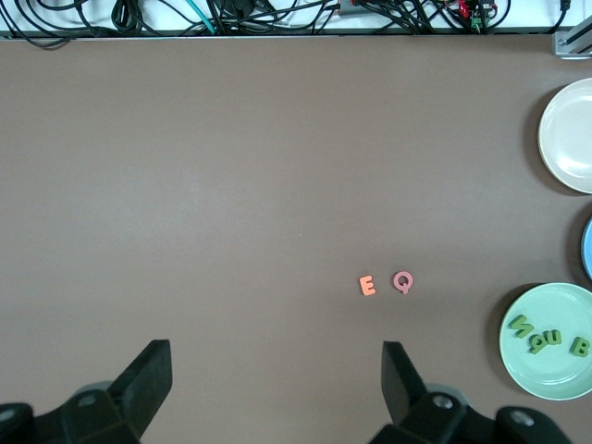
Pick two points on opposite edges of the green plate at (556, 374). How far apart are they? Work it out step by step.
Actual size ~ 19.4 cm
Edge pixels: (545, 284), (545, 398)
Size in the image = 398 - 284 = 114 px
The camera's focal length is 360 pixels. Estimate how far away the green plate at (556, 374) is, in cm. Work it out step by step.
Depth = focal length * actual size / size in the image = 360 * 19.4 / 114 = 61.3 cm
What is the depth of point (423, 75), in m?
0.633
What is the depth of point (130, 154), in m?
0.627
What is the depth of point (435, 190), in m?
0.630
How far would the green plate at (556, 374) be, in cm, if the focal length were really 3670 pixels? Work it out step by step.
Depth = focal length * actual size / size in the image = 3670 * 19.4 / 114 = 624.5 cm
